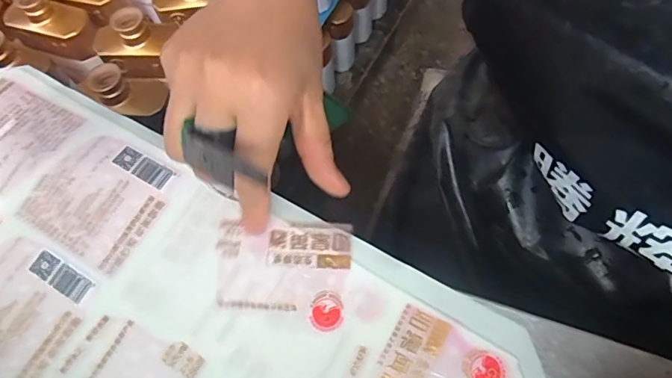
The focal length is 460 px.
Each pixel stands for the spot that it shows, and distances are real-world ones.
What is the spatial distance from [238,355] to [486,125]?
0.23 m

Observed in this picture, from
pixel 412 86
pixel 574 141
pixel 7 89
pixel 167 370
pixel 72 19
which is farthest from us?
pixel 412 86

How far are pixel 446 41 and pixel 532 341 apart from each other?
0.97 metres

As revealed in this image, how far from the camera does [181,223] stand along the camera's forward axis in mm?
261

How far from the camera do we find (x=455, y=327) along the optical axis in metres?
0.23

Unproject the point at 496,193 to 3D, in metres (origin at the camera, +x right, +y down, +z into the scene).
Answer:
(0.105, 0.003, 0.303)

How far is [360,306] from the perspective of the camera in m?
0.24

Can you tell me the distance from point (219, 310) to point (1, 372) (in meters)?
0.12

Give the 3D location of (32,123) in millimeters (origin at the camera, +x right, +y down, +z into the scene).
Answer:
(-190, -41, 292)

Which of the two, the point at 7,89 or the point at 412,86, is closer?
the point at 7,89

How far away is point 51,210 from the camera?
0.27m

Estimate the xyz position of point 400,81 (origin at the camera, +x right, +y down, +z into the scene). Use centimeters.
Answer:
(14.3, -23.9, 103.0)

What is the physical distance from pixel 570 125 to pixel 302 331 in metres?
0.16

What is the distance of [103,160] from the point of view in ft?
0.91

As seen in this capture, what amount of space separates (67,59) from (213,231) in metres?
0.48

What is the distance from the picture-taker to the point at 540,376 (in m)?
0.22

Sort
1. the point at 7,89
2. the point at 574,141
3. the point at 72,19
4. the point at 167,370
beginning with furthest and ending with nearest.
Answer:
the point at 72,19 → the point at 7,89 → the point at 167,370 → the point at 574,141

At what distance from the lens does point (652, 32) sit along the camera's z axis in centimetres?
16.3

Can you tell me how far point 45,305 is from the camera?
0.819 ft

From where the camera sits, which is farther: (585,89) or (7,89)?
(7,89)

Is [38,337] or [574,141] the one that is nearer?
[574,141]

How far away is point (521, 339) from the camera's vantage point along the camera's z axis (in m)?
0.23

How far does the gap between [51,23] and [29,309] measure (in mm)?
463
